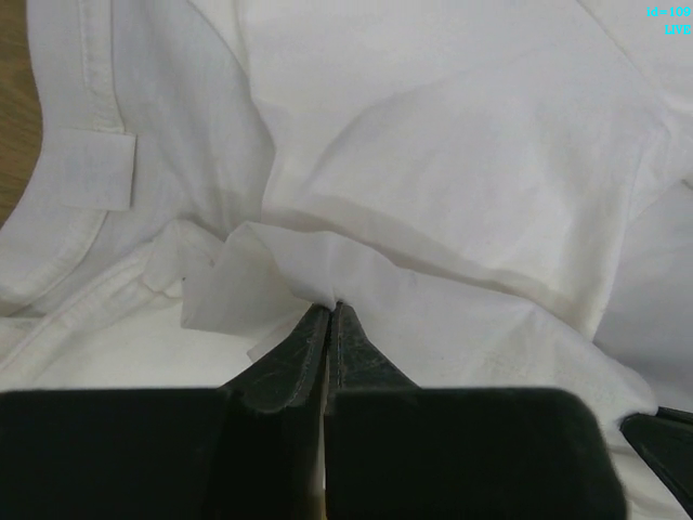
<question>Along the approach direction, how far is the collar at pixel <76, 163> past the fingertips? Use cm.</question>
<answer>5.5 centimetres</answer>
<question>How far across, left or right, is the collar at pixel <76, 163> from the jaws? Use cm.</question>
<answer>10.2 centimetres to the left</answer>
